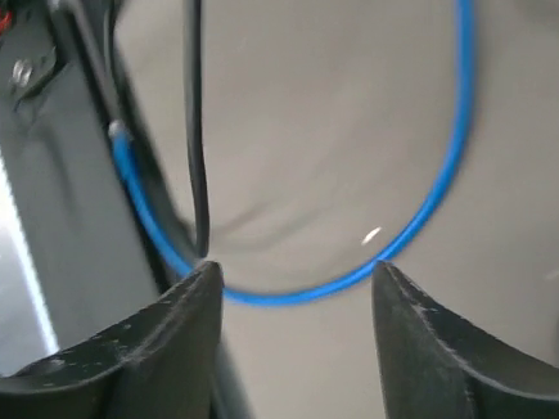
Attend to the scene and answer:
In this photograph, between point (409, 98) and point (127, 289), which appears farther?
point (127, 289)

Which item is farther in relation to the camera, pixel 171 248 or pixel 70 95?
pixel 70 95

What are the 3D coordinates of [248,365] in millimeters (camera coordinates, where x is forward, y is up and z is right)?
(312, -96, -19)

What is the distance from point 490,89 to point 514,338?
0.385 feet

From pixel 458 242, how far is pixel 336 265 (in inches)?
2.68

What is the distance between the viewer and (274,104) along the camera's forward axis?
0.29 metres

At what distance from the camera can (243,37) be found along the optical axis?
301 mm

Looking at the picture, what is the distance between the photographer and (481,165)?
23.3cm

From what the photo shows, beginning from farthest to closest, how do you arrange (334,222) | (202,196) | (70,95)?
1. (70,95)
2. (202,196)
3. (334,222)

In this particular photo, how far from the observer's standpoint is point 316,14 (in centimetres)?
27.5

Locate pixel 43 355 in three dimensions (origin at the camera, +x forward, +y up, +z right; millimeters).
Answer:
(413, -117, -189)

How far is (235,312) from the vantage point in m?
0.32

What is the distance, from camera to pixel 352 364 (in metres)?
0.27

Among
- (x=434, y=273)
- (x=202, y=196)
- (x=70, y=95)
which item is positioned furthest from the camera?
(x=70, y=95)

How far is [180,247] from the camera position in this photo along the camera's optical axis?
338 mm

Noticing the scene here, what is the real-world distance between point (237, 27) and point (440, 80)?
0.13 metres

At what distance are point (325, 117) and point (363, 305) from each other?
10.4cm

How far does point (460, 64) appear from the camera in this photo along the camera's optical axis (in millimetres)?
235

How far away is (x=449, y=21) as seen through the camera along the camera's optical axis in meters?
0.24

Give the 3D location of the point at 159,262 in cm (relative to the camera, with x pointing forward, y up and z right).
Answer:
(35.3, -3.7, -8.2)

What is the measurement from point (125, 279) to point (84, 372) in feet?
0.97

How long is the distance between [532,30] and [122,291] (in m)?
0.30

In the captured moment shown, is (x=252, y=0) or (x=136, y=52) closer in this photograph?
(x=252, y=0)
